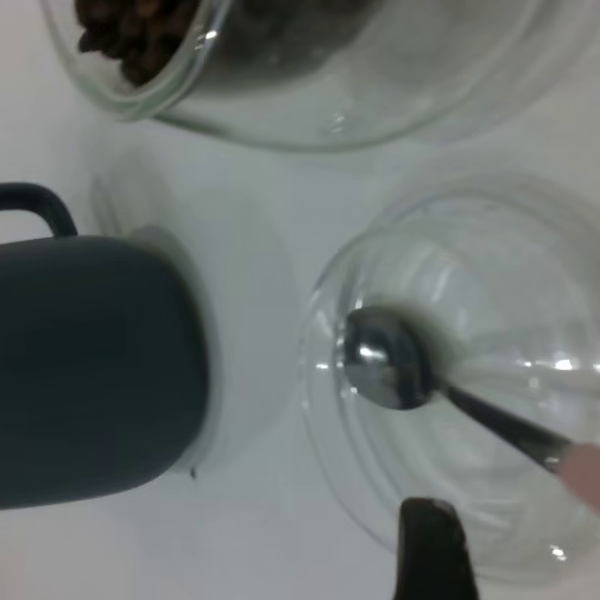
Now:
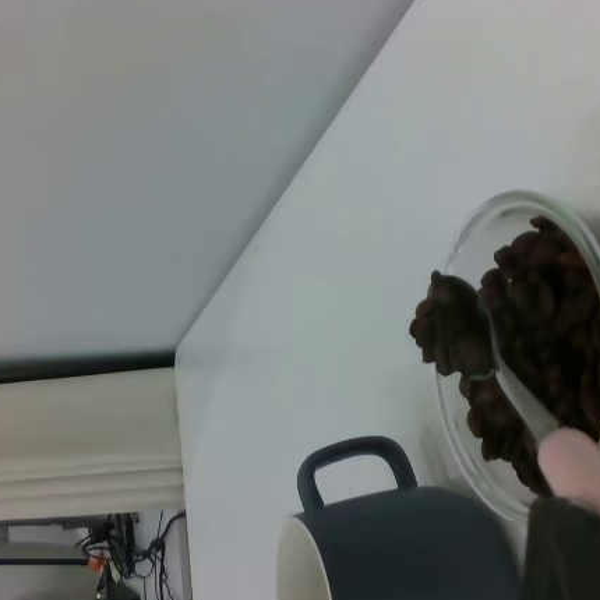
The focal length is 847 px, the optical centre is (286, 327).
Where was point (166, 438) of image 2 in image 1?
out of view
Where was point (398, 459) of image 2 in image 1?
[52, 210]
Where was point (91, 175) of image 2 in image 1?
out of view
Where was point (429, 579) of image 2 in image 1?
[78, 333]
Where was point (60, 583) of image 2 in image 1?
out of view
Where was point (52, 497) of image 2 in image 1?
out of view
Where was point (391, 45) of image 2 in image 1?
out of view
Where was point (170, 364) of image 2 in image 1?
out of view
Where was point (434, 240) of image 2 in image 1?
out of view
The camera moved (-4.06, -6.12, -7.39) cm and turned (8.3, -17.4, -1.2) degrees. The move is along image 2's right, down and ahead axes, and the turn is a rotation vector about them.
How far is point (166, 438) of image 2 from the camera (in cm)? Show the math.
In image 1: out of view, so can't triangulate
Estimated depth ≈ 103.0 cm
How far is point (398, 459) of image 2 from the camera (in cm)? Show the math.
In image 1: (52, 210)
Lens distortion: small
With the camera's turn undone = (52, 210) rotated by (-8.3, 17.4, 1.2) degrees = (317, 334)
Disparity in y = 334 - 459 = -125 px
Pixels from centre = 334 - 327 = 7 px
Depth = (focal length · move down - pixels from centre · move ahead) / disparity = (847 · (-6.12) - 7 · (-7.39)) / (-125) = (-5183.64 - (-51.73)) / (-125) = -5131.91 / (-125) = 41.1 cm
